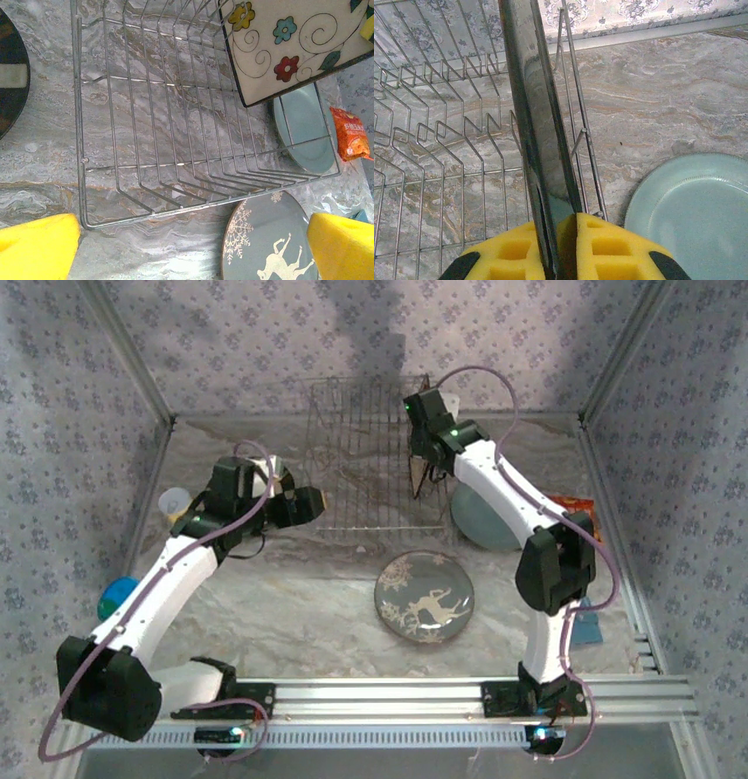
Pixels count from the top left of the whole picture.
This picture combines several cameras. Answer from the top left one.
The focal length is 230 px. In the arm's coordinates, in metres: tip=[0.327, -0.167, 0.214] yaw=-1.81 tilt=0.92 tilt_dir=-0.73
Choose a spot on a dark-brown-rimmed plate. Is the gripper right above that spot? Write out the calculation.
Dark-brown-rimmed plate: pixel (8, 76)
Where the gripper would land: (98, 221)
Offset right in the picture ~ -0.108 m
Offset up in the picture ~ 0.135 m
Picture right, in the arm's axes = (cos(yaw), sin(yaw)) = (cos(-1.81), sin(-1.81)) = (-0.237, -0.972)
Picture up, in the arm's axes = (-sin(yaw), cos(yaw)) = (0.972, -0.237)
Move = offset right * picture right + offset up * picture up = -0.108 * (-0.237, -0.972) + 0.135 * (0.972, -0.237) = (0.157, 0.073) m
New position = tip + move = (0.327, -0.167) + (0.157, 0.073) = (0.484, -0.094) m
Distance to move = sqrt(0.157**2 + 0.073**2) = 0.173 m
Lined up (within 0.02 m)? 0.173 >= 0.02, so no
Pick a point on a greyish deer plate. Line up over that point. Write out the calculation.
Greyish deer plate: pixel (269, 239)
Where the gripper would land: (98, 221)
Offset right in the picture ~ 0.265 m
Offset up in the picture ~ -0.029 m
Picture right, in the arm's axes = (cos(yaw), sin(yaw)) = (cos(-1.81), sin(-1.81)) = (-0.237, -0.972)
Picture up, in the arm's axes = (-sin(yaw), cos(yaw)) = (0.972, -0.237)
Move = offset right * picture right + offset up * picture up = 0.265 * (-0.237, -0.972) + (-0.029) * (0.972, -0.237) = (-0.091, -0.251) m
New position = tip + move = (0.327, -0.167) + (-0.091, -0.251) = (0.236, -0.418) m
Distance to move = sqrt((-0.091)**2 + (-0.251)**2) = 0.267 m
Lined up before the move (within 0.02 m)? 0.267 >= 0.02, so no
